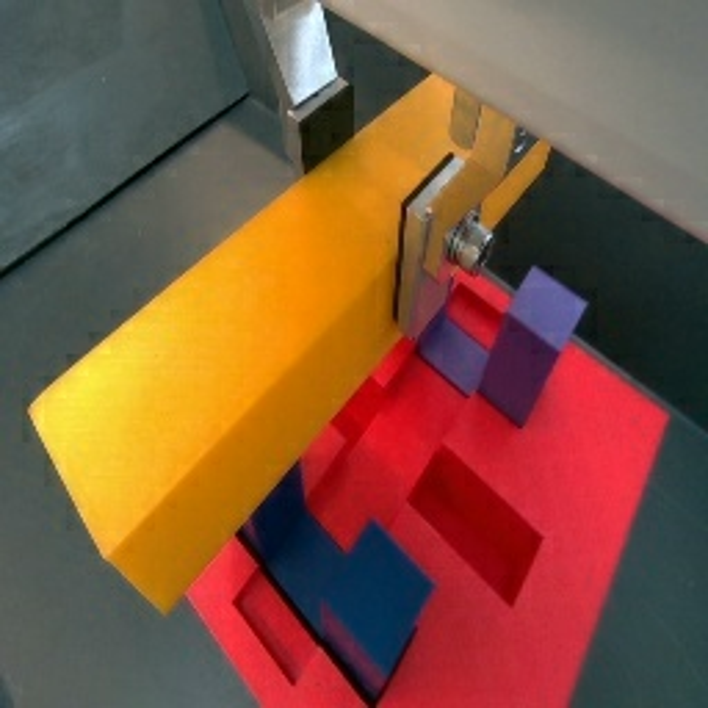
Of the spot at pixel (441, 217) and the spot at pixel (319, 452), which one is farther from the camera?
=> spot at pixel (319, 452)
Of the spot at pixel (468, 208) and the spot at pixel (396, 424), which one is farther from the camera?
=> spot at pixel (396, 424)
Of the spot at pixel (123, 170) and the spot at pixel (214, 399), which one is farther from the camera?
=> spot at pixel (123, 170)
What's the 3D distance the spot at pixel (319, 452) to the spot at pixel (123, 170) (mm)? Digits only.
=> 318
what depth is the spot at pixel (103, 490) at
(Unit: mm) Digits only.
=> 85
